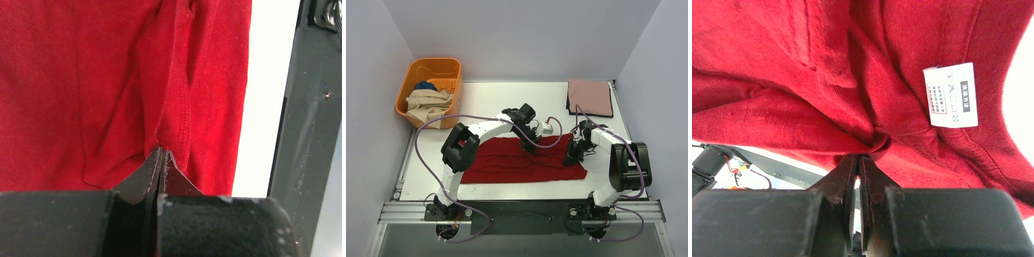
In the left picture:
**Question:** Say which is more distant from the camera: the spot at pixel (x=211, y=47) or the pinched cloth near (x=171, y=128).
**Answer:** The spot at pixel (x=211, y=47).

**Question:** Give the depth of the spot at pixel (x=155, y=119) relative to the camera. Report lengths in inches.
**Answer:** 6.3 inches.

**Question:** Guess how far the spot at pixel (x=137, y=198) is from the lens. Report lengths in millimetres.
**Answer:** 68 millimetres.

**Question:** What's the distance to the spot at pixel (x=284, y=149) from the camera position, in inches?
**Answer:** 11.4 inches.

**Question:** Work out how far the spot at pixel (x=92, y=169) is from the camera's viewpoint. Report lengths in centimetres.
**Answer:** 16.5 centimetres.

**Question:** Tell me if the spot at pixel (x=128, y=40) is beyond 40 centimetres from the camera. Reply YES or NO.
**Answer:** NO.

